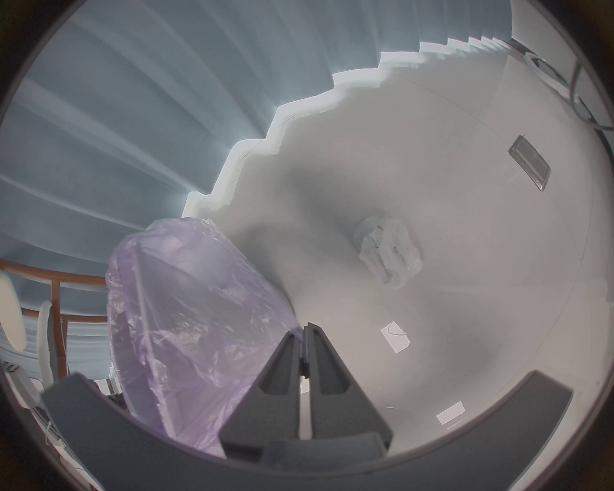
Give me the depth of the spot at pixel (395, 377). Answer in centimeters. 19.1
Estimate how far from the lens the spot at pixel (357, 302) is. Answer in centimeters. 25.1
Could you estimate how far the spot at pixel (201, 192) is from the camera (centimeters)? 40.0
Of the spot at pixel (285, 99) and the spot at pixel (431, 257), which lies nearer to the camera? spot at pixel (431, 257)
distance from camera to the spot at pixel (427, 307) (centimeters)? 20.3
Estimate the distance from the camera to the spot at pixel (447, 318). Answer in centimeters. 18.5
